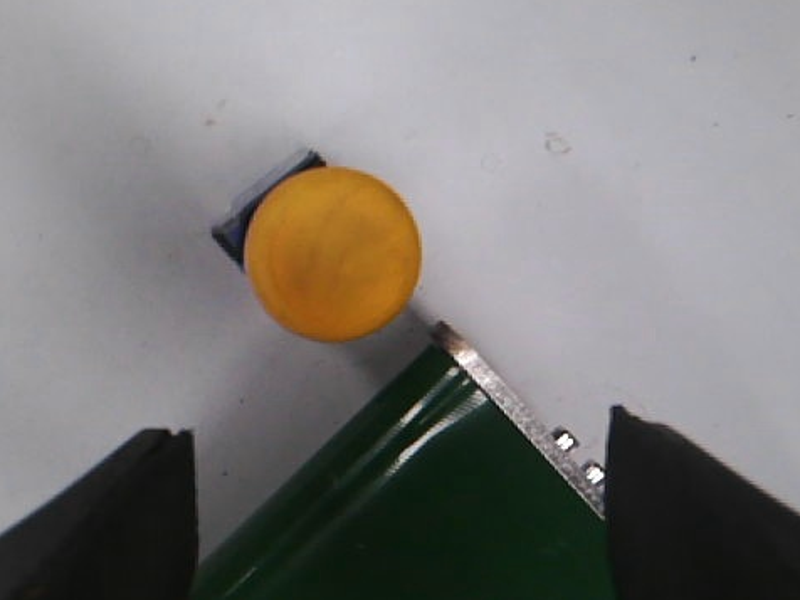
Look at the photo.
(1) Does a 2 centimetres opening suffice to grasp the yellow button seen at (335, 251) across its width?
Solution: no
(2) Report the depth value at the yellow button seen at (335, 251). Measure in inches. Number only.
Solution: 6.9
